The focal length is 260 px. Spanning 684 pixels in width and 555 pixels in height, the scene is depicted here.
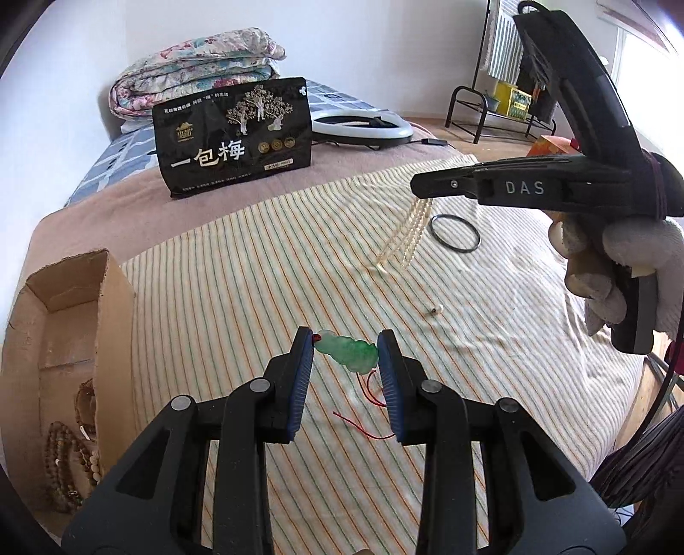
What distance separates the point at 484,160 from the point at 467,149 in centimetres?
14.6

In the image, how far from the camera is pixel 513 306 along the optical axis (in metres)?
0.243

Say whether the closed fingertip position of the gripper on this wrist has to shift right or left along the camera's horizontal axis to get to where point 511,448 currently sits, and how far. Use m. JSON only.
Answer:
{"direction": "right", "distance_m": 0.042}

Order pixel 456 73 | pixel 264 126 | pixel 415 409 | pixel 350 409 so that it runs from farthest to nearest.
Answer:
pixel 456 73 → pixel 264 126 → pixel 350 409 → pixel 415 409

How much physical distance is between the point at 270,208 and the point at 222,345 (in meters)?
0.186

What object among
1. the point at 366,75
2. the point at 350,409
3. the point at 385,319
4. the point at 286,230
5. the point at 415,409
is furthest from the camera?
the point at 366,75

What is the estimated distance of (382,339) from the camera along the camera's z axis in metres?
0.103

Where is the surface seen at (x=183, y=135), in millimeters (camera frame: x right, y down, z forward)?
(-225, -189, 288)

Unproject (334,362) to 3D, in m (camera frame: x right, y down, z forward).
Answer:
(-0.007, 0.072, 0.196)

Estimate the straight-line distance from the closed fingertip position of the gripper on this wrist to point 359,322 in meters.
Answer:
0.092

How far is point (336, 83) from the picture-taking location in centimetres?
140.7

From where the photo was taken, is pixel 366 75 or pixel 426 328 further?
pixel 366 75

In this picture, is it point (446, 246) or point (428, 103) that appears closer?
point (446, 246)

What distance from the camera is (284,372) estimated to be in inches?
3.20

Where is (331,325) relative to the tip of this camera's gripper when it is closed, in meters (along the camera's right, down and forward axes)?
(-0.010, 0.013, 0.088)

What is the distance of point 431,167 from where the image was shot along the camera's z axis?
1.410 feet

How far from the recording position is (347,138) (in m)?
0.446

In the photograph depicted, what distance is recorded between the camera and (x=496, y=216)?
0.352 meters

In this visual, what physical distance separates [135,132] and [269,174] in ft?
2.720

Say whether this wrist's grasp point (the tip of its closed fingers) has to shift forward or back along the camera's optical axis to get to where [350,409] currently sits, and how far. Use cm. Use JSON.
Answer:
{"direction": "forward", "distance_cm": 4.1}

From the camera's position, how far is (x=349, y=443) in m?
0.155

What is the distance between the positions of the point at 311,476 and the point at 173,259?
0.840ft

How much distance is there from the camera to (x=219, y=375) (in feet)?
0.585

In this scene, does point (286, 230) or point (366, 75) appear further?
point (366, 75)

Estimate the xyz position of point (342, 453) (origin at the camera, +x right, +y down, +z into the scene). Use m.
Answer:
(-0.001, 0.127, 0.149)

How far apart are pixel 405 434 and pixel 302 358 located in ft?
0.155

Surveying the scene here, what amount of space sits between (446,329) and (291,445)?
0.162 meters
